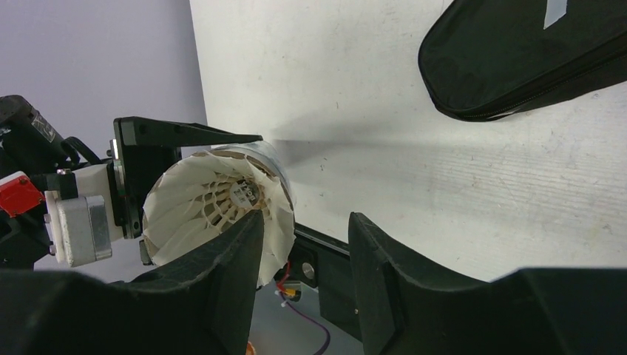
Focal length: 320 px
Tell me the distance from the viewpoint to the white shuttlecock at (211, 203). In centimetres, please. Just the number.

16.4

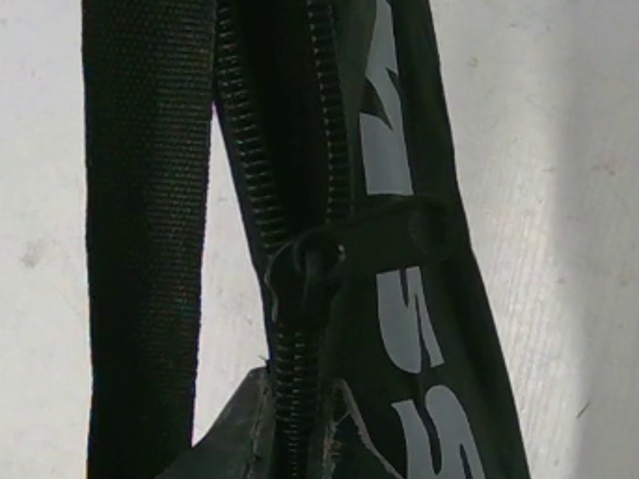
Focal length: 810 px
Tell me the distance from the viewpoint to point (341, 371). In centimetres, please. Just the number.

13.1

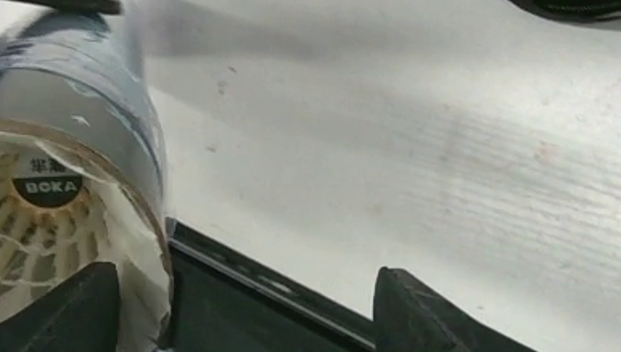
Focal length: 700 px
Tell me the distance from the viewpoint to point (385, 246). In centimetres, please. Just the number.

39.8

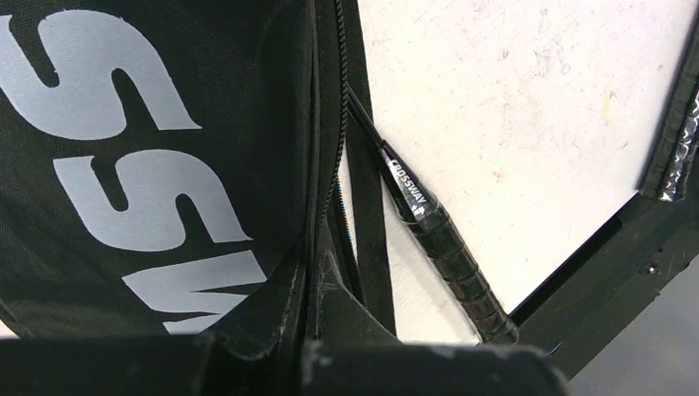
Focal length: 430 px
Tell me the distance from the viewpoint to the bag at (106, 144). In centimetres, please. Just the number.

17.8

